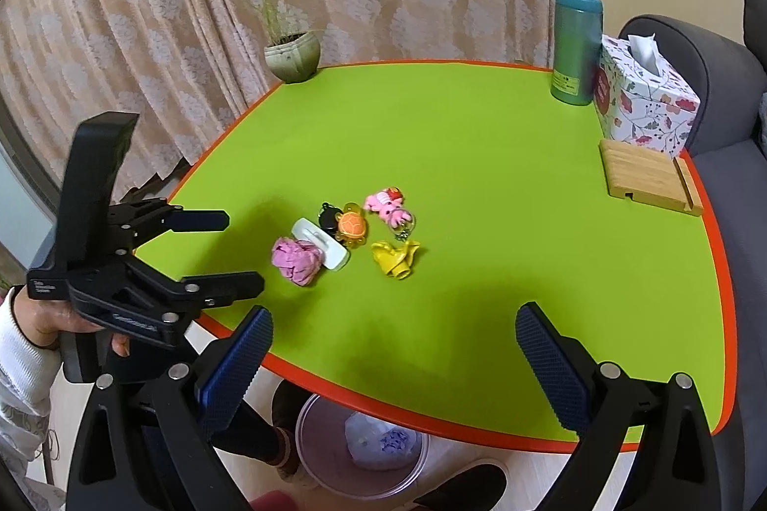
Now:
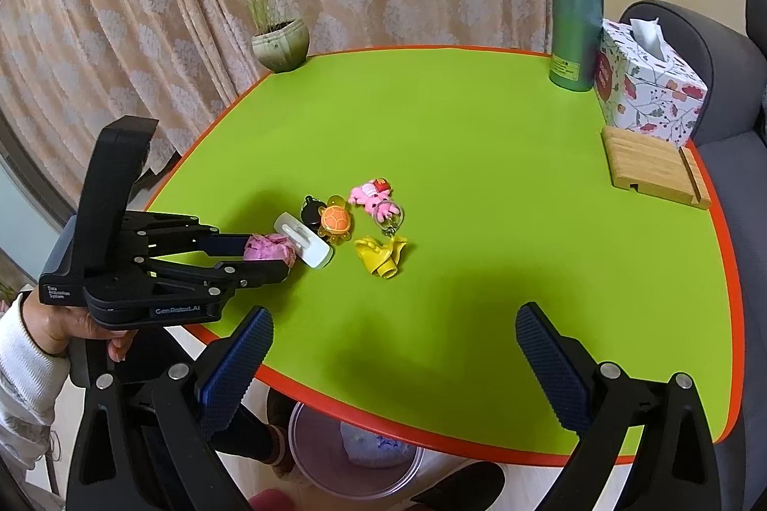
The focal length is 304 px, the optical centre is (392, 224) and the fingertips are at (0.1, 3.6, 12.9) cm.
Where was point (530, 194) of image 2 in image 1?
[532, 203]
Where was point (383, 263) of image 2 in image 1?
[397, 265]
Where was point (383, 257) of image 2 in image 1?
[398, 259]
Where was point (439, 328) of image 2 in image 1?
[448, 325]
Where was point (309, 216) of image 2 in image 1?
[326, 221]
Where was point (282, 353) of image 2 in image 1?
[299, 347]
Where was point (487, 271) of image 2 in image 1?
[492, 274]
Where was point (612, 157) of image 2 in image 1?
[608, 168]
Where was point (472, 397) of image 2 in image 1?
[478, 387]
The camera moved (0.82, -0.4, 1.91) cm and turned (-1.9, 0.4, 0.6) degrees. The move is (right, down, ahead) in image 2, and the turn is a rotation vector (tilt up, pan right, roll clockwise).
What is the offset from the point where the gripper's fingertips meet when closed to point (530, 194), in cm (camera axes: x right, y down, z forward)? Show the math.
Match in image 1: (532, 203)
Lens distortion: small
With the camera's turn undone = (532, 203) rotated by (1.9, -0.4, -0.6) degrees = (530, 191)
Parallax in y = 191 - 194 = -3 px, too small to triangulate
Depth by eye: about 23.8 cm
Right of the camera: about 11.7 cm
Down from the camera: about -2.5 cm
From the fingertips = (right, down, depth) - fingertips = (11.7, -2.5, 23.8) - (0.1, 3.6, 12.9) = (11.6, -6.1, 10.9) cm
Between the fingers? no
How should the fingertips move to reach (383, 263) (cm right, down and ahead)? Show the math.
Match in image 1: (397, 265)
Lens distortion: small
With the camera's turn undone = (397, 265) rotated by (1.9, -0.4, -0.6) degrees = (395, 255)
Parallax in x = 395 - 383 = 12 px
Pixels from centre = 395 - 392 = 3 px
Depth = (focal length * move right - pixels from centre * move ahead) / parallax = (304 * 0.82 - 3 * 1.91) / 12 = (249.28 - 5.73) / 12 = 243.55 / 12 = 20.3 cm
Right of the camera = (x - centre x) * depth / focal length = (383 - 392) * 20.3 / 304 = -0.6 cm
Down from the camera = (y - centre y) * depth / focal length = (263 - 224) * 20.3 / 304 = 2.6 cm
From the fingertips = (right, down, depth) - fingertips = (-0.6, 2.6, 20.3) - (0.1, 3.6, 12.9) = (-0.7, -1.0, 7.4) cm
Between the fingers? no
